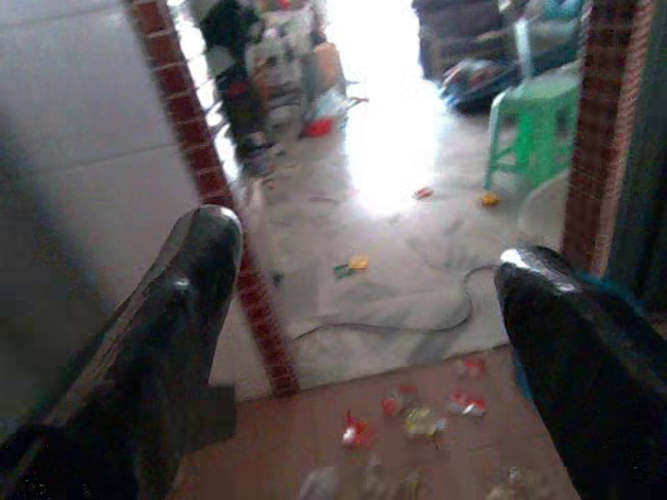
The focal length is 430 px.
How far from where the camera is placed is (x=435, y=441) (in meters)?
0.935

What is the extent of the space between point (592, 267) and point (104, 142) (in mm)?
1180

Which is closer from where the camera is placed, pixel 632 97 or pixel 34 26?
pixel 34 26

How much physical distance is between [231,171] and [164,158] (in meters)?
0.136

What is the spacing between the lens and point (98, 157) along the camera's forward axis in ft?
2.616

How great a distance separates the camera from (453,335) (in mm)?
1188

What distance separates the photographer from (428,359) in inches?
44.50

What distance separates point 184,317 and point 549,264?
0.073 metres

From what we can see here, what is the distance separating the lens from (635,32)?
84.6 centimetres

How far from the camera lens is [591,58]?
96.2 cm

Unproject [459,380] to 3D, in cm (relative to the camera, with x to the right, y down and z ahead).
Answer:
(30.8, 33.1, 105.9)

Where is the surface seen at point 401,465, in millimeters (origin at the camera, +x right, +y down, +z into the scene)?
(141, 463, 904)

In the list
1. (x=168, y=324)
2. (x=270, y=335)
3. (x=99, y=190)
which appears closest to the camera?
(x=168, y=324)

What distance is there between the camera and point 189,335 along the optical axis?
0.072 m

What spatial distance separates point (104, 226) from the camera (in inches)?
33.98

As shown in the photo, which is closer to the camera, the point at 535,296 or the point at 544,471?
the point at 535,296

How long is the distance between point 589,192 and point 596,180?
0.135ft

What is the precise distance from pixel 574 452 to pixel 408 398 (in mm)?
1033

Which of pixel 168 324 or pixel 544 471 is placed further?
pixel 544 471

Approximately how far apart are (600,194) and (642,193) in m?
0.084

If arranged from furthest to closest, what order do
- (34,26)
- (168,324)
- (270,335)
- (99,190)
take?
(270,335), (99,190), (34,26), (168,324)

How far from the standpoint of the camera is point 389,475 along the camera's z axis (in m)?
0.892

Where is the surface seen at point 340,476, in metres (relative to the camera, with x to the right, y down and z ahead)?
(0.010, 0.490, 0.908)
